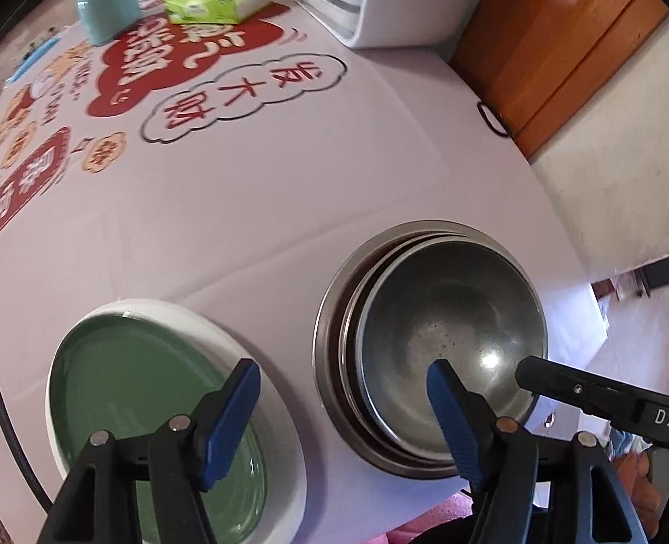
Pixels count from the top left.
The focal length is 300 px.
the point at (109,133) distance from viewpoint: 22.5 cm.
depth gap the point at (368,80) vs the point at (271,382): 9.1 cm.
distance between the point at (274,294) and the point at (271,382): 6.0 cm.
